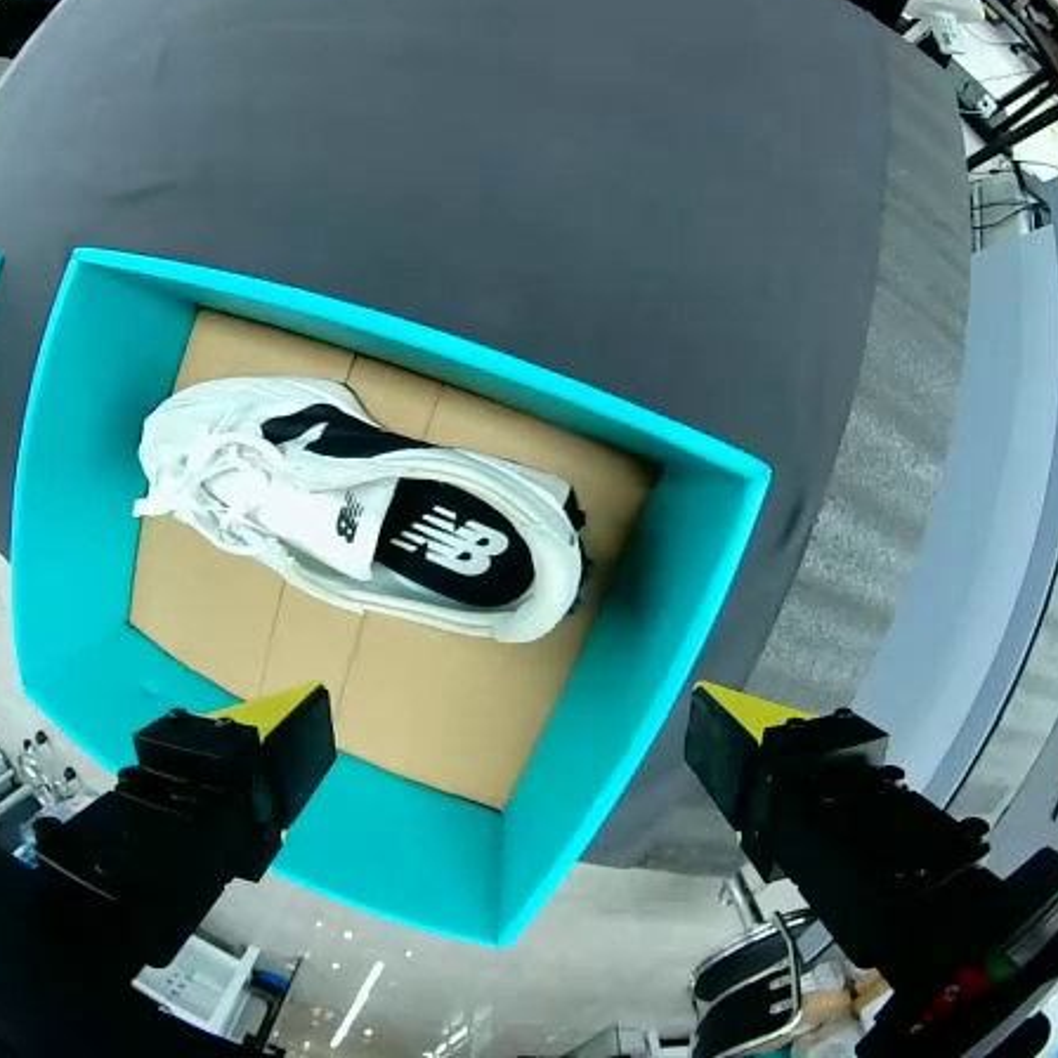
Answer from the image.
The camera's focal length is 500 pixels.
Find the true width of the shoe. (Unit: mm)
86 millimetres
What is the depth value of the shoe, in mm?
222 millimetres
